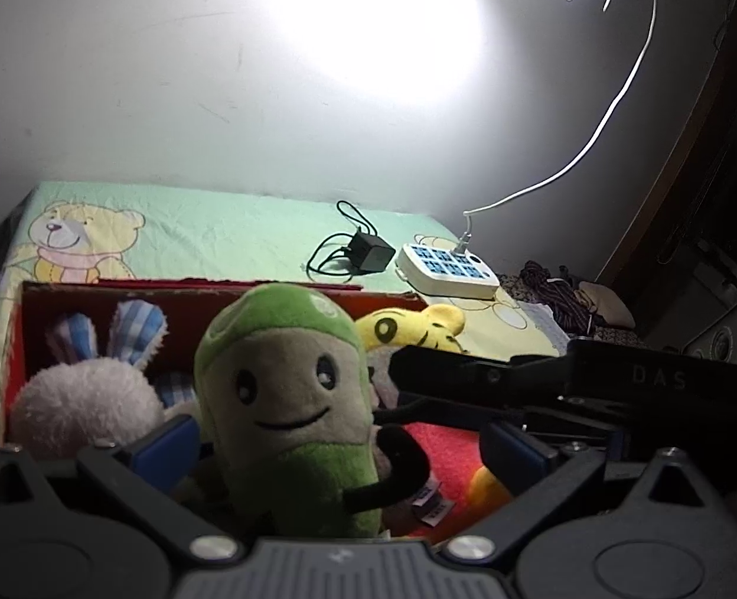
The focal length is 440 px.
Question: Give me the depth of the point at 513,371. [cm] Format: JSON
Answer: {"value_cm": 13.5}

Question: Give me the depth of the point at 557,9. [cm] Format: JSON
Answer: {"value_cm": 70.5}

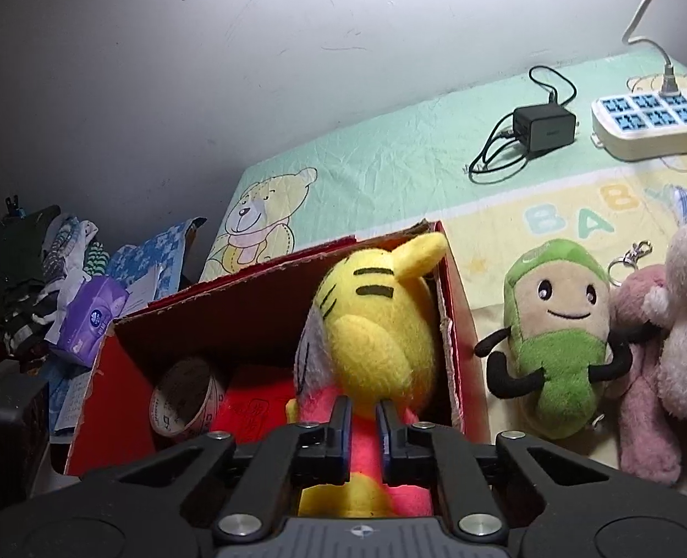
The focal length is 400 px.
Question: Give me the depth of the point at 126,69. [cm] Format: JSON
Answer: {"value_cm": 56.0}

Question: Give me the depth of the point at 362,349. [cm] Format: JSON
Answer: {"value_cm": 16.5}

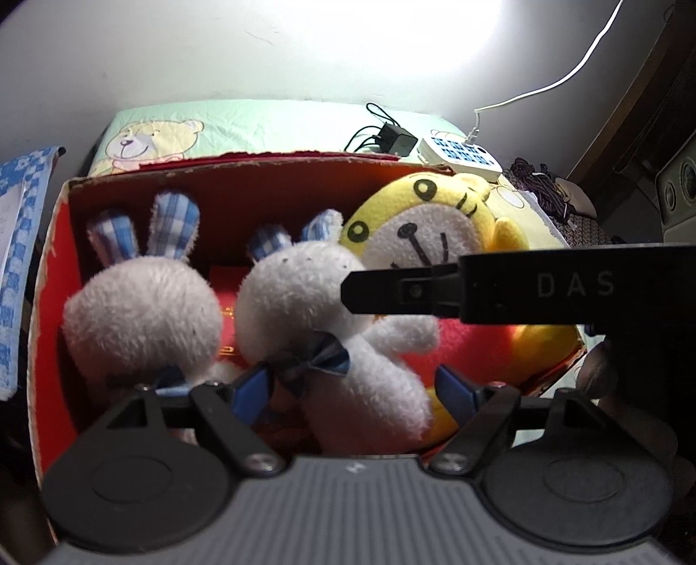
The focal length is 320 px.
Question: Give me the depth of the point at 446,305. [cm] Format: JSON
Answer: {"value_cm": 10.5}

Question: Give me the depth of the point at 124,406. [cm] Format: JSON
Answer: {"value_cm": 7.3}

